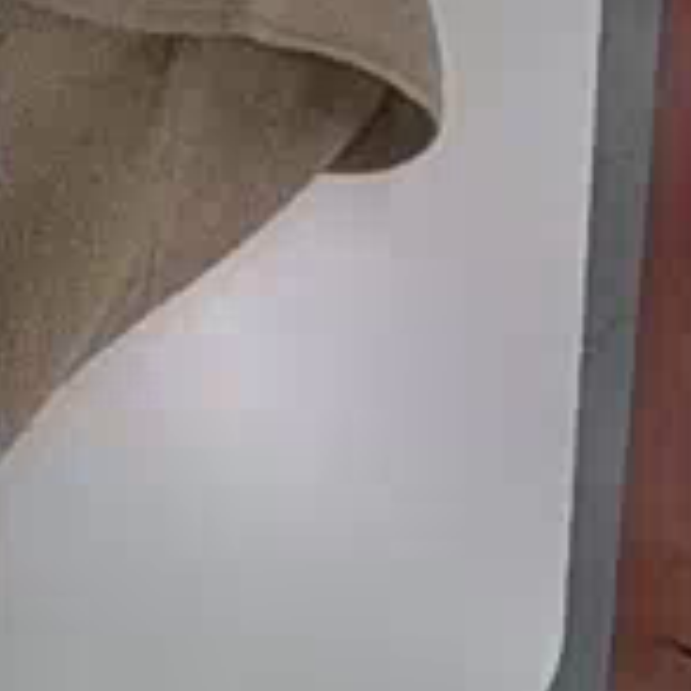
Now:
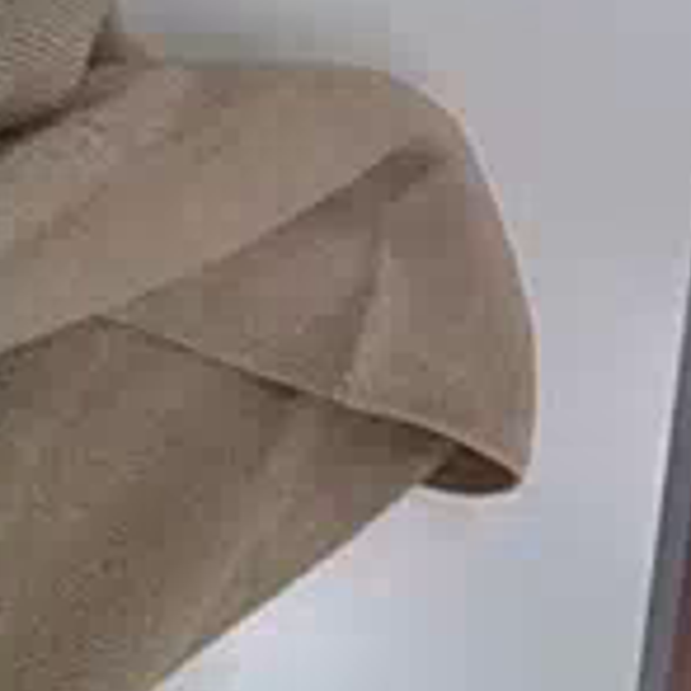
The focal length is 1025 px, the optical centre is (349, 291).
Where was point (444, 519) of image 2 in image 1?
[360, 206]
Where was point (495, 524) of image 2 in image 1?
[416, 207]
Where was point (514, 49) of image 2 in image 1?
out of view
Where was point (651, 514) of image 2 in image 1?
[581, 189]
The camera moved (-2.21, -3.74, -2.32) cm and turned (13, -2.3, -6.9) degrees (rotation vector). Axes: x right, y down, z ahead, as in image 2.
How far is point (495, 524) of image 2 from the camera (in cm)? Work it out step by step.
Same point in image 1: (416, 207)
Lens distortion: small
Corrected for the turn = (416, 207) rotated by (-13, 2.3, 6.9) degrees = (454, 452)
Parallax in y = 452 − 524 = -72 px
Pixels from centre = 452 − 291 = 161 px
Depth = (focal length × move down − pixels from centre × move ahead) / parallax = (1025 × (-3.74) − 161 × (-2.32)) / (-72) = (-3833.5 − (-373.52)) / (-72) = -3459.98 / (-72) = 48.1 cm
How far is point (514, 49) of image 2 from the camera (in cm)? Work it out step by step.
Same point in image 1: out of view, so can't triangulate
Estimated depth ≈ 45.0 cm
